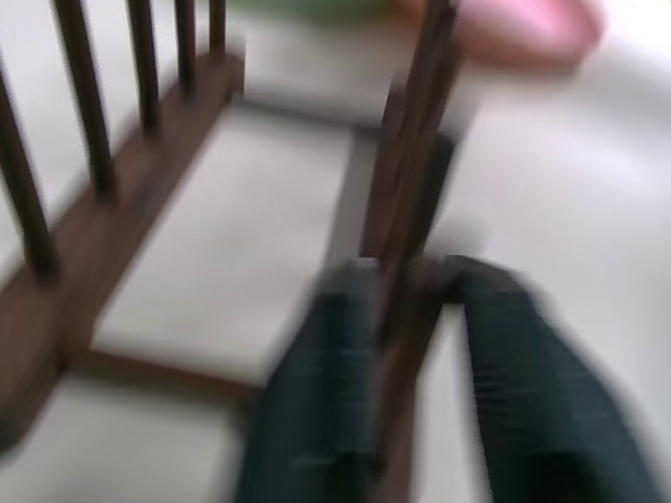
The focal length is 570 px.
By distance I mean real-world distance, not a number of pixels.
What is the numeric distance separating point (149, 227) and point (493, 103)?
207 millimetres

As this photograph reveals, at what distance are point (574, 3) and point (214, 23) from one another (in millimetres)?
291

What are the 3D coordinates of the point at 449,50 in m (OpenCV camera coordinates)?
(0.025, -0.044, 0.122)

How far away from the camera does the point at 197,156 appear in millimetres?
252

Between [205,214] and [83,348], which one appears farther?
[205,214]

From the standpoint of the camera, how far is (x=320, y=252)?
0.714 feet

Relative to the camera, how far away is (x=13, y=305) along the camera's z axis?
16.6 centimetres

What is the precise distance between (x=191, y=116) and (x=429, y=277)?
175mm

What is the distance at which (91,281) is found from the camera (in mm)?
181

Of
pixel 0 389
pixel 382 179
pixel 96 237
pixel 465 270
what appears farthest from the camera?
pixel 382 179

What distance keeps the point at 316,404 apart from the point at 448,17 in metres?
0.108

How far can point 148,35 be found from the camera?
0.197 meters

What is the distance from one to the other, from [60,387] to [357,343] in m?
0.125

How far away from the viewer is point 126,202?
0.199 metres

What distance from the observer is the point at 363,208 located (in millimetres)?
240

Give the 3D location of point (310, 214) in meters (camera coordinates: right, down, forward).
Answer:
(-0.010, -0.015, 0.233)

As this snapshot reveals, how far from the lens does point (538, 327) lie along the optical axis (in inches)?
2.98

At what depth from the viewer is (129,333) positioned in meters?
0.182

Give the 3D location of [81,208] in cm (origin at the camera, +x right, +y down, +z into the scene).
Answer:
(-8.6, -1.5, 19.5)

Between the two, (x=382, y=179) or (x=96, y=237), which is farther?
(x=382, y=179)

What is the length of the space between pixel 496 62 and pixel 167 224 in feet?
0.801

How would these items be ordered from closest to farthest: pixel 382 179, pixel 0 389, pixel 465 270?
pixel 465 270 < pixel 0 389 < pixel 382 179

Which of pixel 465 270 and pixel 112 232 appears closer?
pixel 465 270
